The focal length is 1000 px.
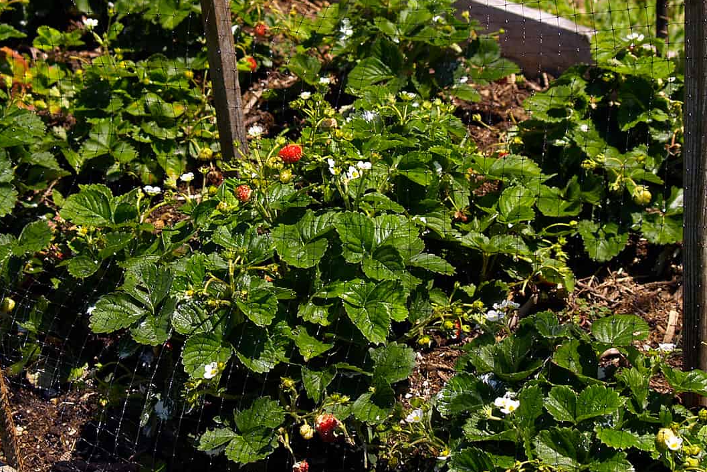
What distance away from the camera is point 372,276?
101 inches

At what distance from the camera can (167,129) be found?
3.40m

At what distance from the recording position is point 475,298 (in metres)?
3.02

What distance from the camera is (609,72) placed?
3330 millimetres

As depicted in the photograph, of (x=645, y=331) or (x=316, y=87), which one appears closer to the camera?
(x=645, y=331)

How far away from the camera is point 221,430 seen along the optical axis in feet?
8.40

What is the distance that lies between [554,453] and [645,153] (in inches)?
50.1

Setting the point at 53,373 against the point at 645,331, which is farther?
the point at 53,373

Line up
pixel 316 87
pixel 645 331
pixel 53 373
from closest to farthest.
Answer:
pixel 645 331 → pixel 53 373 → pixel 316 87

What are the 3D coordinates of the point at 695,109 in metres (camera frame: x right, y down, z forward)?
(0.82, -0.30, 2.41)

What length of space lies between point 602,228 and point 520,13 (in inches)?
48.0

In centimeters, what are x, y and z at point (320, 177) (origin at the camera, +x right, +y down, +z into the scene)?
(-10, -18, 304)

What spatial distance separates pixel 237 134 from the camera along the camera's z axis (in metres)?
3.21

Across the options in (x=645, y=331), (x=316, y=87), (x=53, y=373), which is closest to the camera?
(x=645, y=331)

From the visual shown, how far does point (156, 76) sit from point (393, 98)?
86cm

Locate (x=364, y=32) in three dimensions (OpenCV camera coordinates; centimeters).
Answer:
(4, -73, 357)

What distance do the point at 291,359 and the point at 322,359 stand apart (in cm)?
9

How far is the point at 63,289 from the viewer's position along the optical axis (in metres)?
3.03

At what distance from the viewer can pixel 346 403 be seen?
2596mm

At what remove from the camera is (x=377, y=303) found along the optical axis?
257 centimetres

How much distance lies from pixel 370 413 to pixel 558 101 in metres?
1.32

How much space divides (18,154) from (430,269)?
1.43 m

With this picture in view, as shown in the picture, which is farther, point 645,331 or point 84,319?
point 84,319
